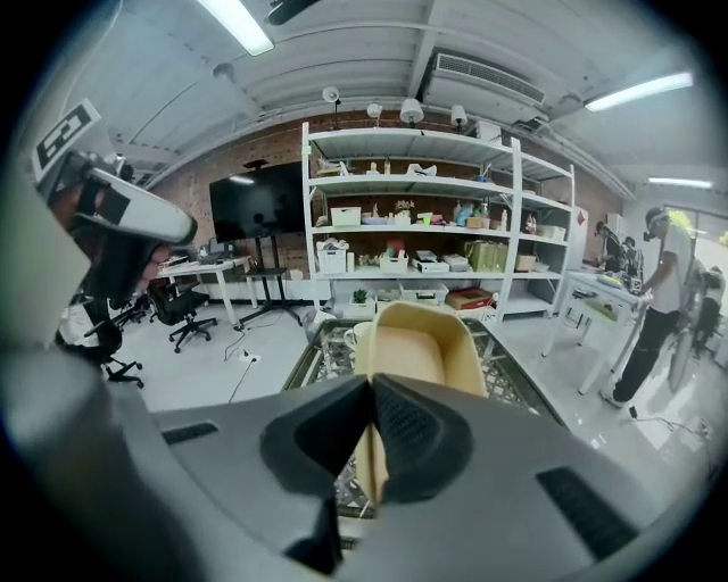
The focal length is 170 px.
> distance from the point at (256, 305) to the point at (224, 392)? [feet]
5.0 feet.
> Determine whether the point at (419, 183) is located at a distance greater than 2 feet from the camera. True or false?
True.
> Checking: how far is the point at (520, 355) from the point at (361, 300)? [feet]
5.5 feet.
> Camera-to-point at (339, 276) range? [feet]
5.1 feet.
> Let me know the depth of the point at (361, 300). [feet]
6.0 feet.
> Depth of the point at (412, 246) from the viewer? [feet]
6.6 feet.
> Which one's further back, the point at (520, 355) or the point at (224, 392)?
The point at (520, 355).
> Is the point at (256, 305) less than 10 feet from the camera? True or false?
True.
